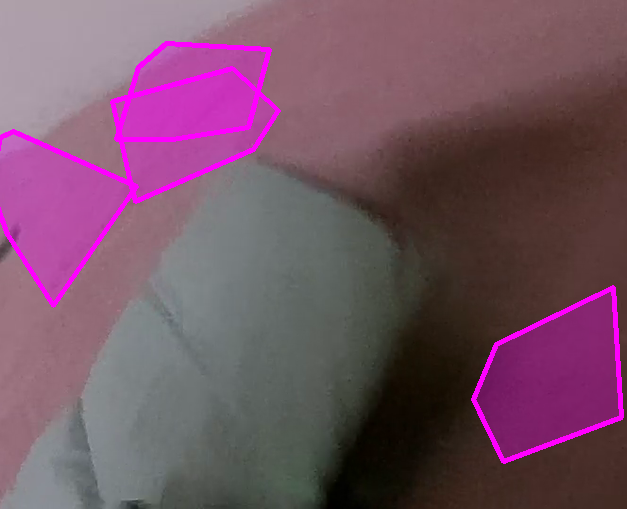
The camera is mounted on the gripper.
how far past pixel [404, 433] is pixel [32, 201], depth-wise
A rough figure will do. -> 30 cm.
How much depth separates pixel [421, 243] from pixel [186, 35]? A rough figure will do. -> 22 cm.
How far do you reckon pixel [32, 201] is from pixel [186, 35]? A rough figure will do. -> 18 cm.
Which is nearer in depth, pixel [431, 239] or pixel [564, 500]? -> Pixel [564, 500].
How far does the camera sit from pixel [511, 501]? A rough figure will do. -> 9 cm.
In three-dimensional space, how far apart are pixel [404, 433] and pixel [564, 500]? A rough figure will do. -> 4 cm.
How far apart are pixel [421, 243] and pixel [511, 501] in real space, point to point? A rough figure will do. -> 7 cm.
